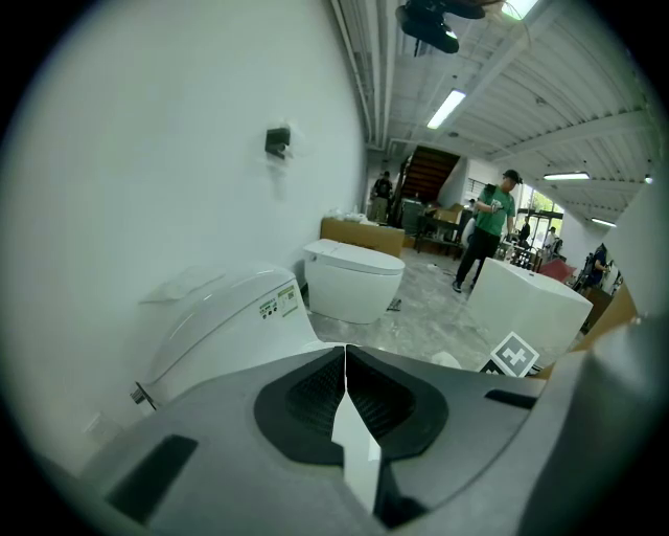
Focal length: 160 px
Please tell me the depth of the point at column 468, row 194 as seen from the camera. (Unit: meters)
3.337 meters

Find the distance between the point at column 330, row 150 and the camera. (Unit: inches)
51.5 inches

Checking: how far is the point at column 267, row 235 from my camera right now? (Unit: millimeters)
759 millimeters

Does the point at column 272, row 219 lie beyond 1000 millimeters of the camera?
no

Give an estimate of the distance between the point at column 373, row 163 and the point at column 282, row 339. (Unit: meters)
5.488 meters

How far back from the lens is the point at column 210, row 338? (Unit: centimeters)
19.2 centimeters

